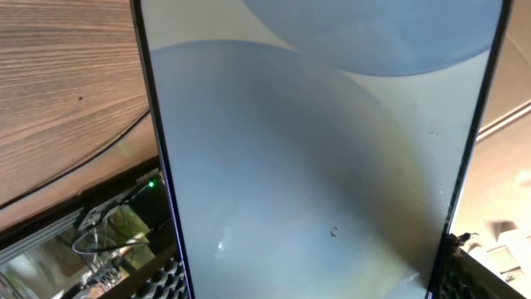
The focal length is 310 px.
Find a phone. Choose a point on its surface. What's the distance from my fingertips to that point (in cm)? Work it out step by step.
Where the fingertips would meet: pixel (296, 261), depth ≈ 9.5 cm
Phone: pixel (318, 75), depth ≈ 6.8 cm
Ahead = object depth - fingertip depth = 6.8 - 9.5 = -2.7 cm
Right of the fingertips ≈ 0.5 cm
Down from the fingertips ≈ -5.0 cm
Straight-line distance = √(ahead² + right² + down²) = √((-2.7)² + 0.5² + (-5.0)²) = 5.7 cm
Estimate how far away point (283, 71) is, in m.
0.067
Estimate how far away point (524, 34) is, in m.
0.685
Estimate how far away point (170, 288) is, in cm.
9.1
